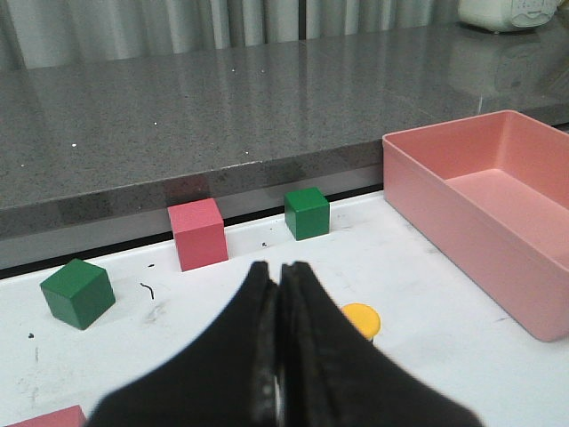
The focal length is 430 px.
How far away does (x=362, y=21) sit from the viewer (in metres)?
1.21

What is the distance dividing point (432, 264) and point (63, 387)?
41.7cm

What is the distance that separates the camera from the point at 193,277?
53.2 cm

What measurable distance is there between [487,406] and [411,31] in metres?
1.04

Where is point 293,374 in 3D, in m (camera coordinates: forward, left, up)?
(0.089, -0.002, -0.037)

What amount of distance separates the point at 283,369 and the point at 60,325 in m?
0.45

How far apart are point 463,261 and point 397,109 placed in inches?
11.88

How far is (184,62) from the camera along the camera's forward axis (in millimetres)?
1004

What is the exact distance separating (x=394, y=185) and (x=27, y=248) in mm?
481

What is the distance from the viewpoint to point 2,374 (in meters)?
0.42

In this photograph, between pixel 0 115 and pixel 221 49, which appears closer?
pixel 0 115

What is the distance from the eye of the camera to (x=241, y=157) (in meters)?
0.59

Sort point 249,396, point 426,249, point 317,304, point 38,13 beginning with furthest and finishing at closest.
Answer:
point 38,13 → point 426,249 → point 317,304 → point 249,396

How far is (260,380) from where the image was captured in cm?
6.7

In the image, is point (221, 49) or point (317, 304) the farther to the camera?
point (221, 49)

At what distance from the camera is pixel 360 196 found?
67.0cm

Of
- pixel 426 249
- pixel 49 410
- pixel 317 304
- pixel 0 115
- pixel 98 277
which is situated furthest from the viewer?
pixel 0 115

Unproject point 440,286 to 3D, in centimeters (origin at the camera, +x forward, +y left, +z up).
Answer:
(50.4, -17.8, -10.6)

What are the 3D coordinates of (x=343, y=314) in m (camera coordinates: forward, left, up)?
(0.092, -0.012, -0.025)

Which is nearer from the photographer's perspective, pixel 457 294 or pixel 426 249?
pixel 457 294

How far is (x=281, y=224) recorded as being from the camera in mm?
618

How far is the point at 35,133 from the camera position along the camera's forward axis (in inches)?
26.73

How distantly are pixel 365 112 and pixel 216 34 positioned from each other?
0.56 m
